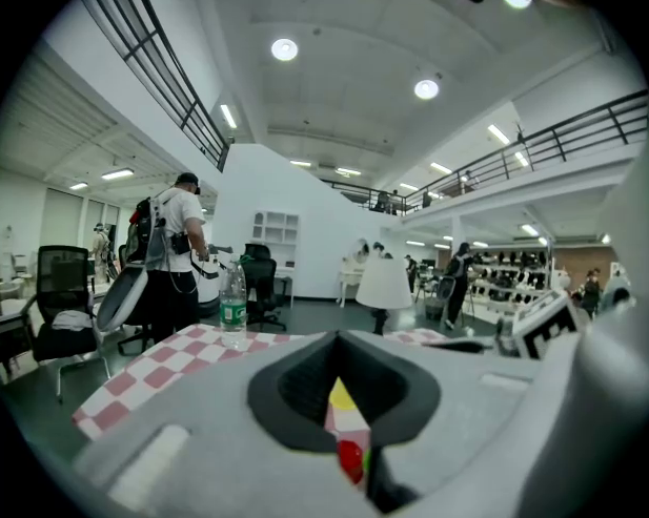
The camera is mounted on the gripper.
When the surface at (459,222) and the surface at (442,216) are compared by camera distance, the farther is the surface at (442,216).
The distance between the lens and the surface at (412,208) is 16.5 feet.
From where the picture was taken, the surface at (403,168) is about 16.1 feet away.
